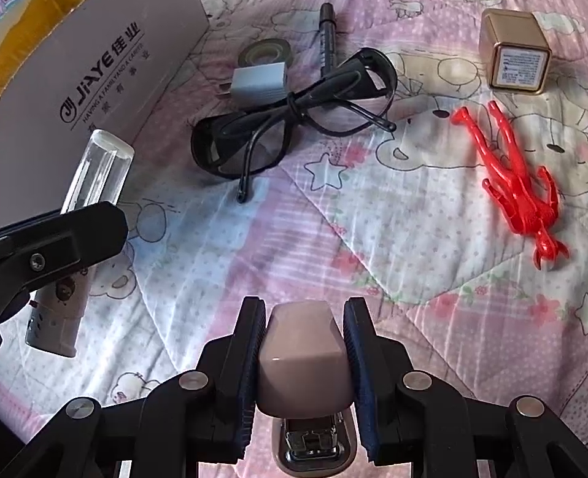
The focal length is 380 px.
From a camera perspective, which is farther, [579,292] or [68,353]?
[579,292]

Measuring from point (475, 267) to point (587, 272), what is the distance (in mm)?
74

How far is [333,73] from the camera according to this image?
0.234 metres

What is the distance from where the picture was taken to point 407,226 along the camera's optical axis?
8.40 inches

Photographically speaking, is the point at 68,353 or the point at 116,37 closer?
the point at 68,353

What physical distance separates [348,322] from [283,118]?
0.167 m

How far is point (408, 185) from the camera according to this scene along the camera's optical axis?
8.85 inches

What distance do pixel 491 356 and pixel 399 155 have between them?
0.451 ft

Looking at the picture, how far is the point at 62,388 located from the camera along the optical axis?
0.208 m

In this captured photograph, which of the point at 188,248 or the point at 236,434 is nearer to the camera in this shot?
the point at 236,434

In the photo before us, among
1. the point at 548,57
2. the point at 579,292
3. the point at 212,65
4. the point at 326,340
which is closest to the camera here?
the point at 326,340

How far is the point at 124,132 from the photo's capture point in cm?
28.2

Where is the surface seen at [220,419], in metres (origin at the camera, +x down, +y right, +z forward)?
(0.039, -0.016, 0.075)

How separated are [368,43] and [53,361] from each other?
355 mm

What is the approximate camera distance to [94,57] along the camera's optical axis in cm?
22.7

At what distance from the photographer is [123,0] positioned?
0.766 feet

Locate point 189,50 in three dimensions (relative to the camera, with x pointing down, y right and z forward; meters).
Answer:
(-0.188, -0.107, 0.338)

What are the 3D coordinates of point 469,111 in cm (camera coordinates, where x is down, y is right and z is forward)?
(-9.0, 12.6, 23.9)

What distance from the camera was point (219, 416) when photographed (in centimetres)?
7.5

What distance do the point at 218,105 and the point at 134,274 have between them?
15.0cm

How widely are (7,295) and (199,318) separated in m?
0.147

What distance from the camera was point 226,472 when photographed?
17.2 cm

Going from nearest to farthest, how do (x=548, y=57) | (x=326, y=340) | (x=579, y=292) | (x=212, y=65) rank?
(x=326, y=340), (x=579, y=292), (x=548, y=57), (x=212, y=65)
